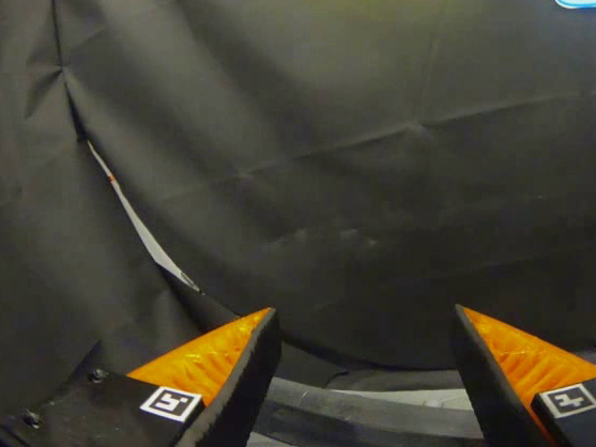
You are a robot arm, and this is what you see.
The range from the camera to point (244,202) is 27.3 inches.
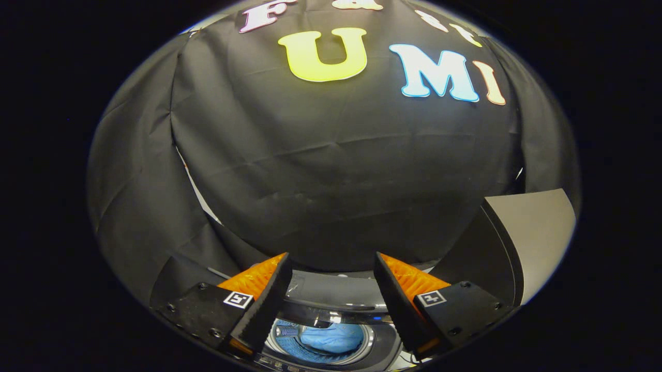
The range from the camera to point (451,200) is 29.1 inches.
